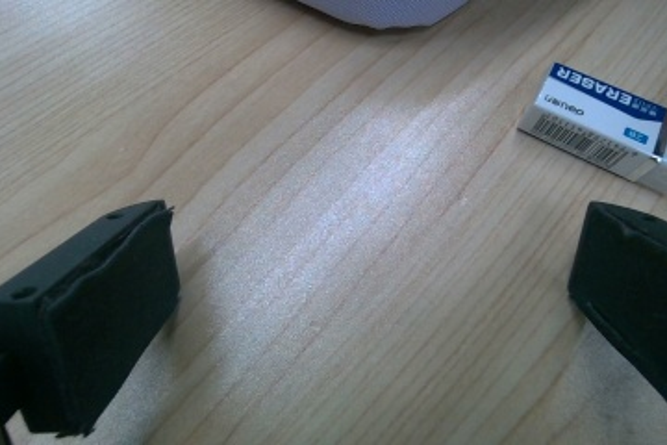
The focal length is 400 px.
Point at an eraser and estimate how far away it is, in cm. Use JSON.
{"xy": [616, 128], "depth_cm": 10.1}
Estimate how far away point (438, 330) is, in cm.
9.2
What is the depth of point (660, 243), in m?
0.06
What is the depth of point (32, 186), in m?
0.10
